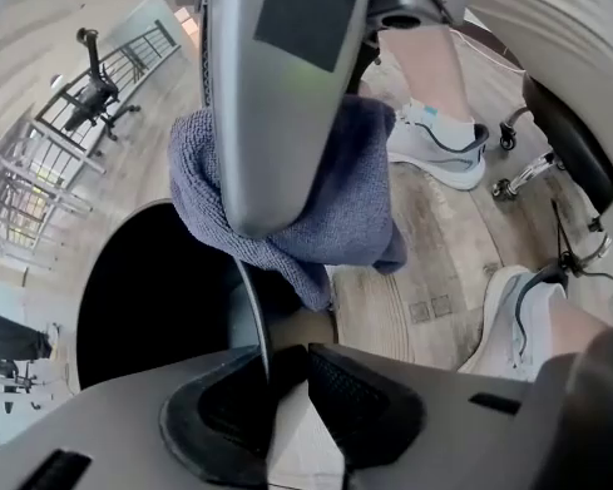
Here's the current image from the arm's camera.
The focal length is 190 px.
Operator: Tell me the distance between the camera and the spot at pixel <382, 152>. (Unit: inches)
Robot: Depth: 3.5 inches.
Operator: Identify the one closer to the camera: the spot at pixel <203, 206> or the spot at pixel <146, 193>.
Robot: Closer: the spot at pixel <203, 206>
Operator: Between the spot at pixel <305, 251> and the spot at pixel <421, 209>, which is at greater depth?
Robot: The spot at pixel <421, 209>, by depth.
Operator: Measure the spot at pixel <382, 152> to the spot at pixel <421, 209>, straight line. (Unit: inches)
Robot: Just about 11.1 inches.
